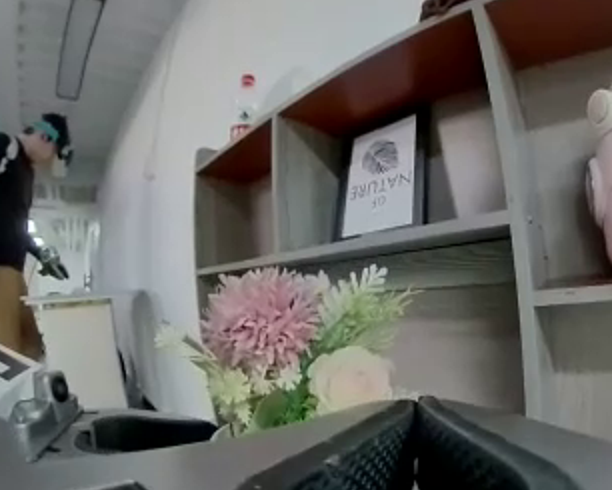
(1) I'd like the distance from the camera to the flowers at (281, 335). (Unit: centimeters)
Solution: The camera sees the flowers at (281, 335) at a depth of 15.7 centimeters.
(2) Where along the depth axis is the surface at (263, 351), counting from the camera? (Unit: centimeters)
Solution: From the viewpoint of this photo, the surface at (263, 351) is 15.3 centimeters away.
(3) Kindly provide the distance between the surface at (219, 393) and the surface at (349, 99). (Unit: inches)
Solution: Straight-line distance, the surface at (219, 393) to the surface at (349, 99): 15.2 inches.
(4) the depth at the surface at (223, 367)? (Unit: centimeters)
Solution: The camera sees the surface at (223, 367) at a depth of 16.0 centimeters.
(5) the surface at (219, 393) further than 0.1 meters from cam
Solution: Yes.
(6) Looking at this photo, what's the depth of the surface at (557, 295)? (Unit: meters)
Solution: Along the camera's viewing axis, the surface at (557, 295) is 0.164 meters out.
